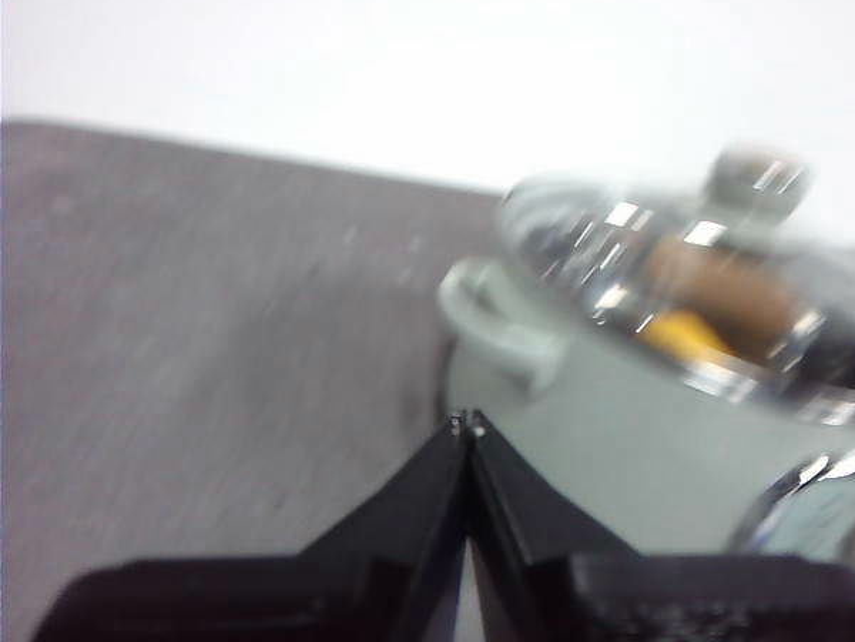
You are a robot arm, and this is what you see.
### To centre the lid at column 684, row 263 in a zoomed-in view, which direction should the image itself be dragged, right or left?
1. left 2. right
1. left

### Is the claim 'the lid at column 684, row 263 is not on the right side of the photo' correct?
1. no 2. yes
1. no

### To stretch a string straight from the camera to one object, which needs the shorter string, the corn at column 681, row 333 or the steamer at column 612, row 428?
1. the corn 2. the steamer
2. the steamer

